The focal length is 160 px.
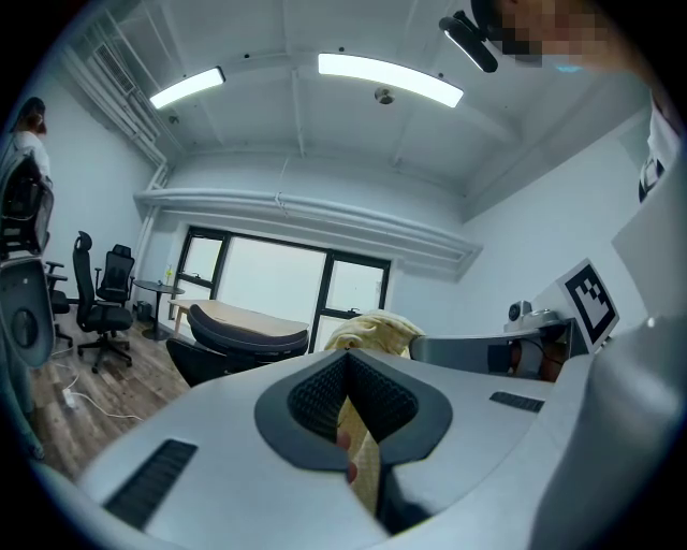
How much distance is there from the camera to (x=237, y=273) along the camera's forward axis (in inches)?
95.92

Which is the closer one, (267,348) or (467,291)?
(267,348)

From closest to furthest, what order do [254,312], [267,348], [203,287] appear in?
1. [267,348]
2. [254,312]
3. [203,287]

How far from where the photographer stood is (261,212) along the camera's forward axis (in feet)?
7.141

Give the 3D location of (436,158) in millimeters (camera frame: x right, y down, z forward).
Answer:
(1526, -1907, 2166)

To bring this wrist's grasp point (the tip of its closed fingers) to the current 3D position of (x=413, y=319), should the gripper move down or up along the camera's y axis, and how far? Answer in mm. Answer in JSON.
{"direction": "down", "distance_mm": 651}

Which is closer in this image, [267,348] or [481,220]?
[267,348]

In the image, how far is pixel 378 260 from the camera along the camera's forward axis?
8.567ft

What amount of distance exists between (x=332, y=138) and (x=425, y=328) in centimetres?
334.2

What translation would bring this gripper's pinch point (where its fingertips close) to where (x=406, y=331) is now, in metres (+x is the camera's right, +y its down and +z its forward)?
(0.049, 0.001, 0.029)

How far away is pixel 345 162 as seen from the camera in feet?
7.795

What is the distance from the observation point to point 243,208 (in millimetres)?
2131

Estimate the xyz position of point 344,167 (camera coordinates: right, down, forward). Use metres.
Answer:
(-0.013, -1.712, 2.360)

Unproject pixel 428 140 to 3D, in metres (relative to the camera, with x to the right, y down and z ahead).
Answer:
(1.282, -2.025, 1.904)

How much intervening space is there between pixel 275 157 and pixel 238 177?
0.701m

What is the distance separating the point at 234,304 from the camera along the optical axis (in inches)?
92.84

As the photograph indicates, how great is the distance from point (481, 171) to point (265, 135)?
12.390 ft

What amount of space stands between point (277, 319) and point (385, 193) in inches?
95.15

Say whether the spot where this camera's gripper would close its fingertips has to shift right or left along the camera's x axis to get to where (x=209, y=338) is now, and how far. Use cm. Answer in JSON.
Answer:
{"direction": "left", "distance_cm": 32.1}

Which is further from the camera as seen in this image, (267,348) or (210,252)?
(210,252)

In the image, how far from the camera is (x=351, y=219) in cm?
193.0

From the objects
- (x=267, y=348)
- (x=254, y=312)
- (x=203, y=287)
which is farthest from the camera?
(x=203, y=287)

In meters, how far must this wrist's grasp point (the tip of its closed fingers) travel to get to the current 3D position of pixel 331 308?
2.446

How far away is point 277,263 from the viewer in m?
2.508

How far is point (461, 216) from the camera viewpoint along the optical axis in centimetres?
244.4

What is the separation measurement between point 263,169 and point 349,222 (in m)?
1.763

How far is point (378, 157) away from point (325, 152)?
89.8 centimetres
